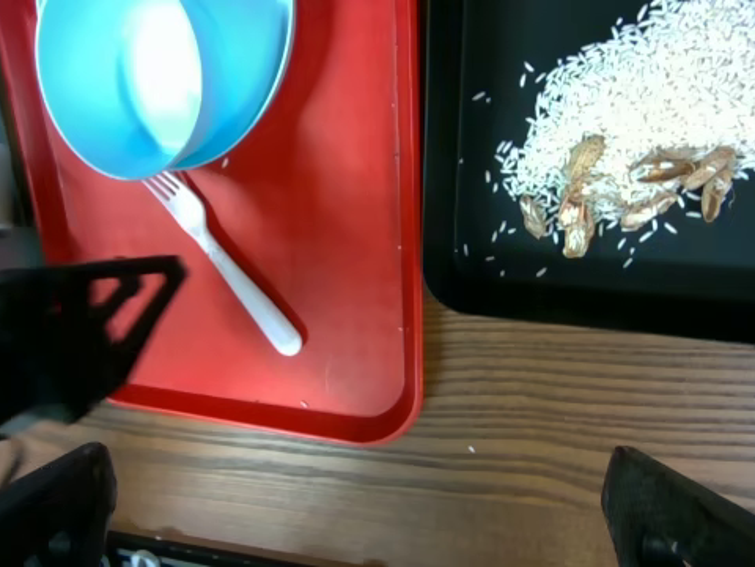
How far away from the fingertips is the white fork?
302 mm
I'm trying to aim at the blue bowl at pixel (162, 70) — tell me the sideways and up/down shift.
129 mm left / 60 mm up
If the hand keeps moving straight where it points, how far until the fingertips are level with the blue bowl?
283 mm
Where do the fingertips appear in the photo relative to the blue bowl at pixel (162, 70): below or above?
below
